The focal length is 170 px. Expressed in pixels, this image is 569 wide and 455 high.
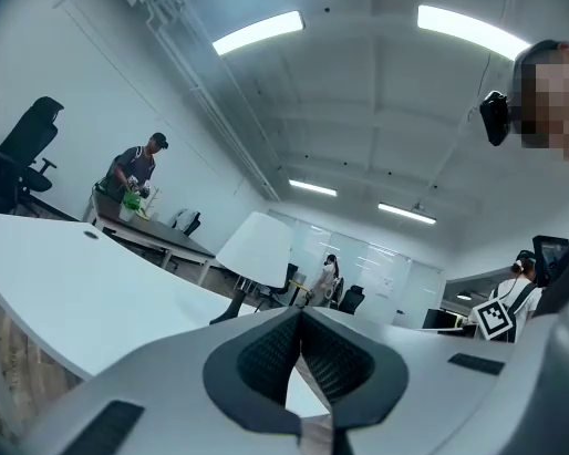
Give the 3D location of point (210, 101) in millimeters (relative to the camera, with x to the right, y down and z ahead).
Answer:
(-1279, -2114, 2314)

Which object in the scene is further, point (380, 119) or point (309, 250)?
point (309, 250)

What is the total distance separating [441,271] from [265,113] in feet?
18.772

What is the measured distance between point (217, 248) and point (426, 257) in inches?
211.66

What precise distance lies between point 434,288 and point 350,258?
2251 millimetres

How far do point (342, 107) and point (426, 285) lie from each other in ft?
14.207

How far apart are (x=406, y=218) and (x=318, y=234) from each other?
96.93 inches

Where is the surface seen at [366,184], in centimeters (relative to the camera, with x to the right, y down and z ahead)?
(211.4, -111.5, 392.0)

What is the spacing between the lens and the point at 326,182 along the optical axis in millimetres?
4692

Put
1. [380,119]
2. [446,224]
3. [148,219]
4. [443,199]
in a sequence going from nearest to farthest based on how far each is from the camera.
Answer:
[148,219] < [380,119] < [443,199] < [446,224]

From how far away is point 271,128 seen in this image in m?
3.865

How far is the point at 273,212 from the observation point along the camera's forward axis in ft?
17.517

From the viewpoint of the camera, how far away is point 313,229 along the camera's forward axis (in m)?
4.660

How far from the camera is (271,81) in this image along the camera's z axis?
2.588 m

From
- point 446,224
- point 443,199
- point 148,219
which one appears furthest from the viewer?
point 446,224

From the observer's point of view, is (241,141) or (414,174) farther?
(241,141)

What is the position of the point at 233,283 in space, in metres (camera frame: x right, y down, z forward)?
(-1.259, 1.373, 3.912)

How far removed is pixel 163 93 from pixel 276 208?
4.125 m

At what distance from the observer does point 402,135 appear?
92.72 inches

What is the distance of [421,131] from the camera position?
2057 mm

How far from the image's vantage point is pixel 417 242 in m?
3.488

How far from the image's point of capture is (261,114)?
3.530 metres
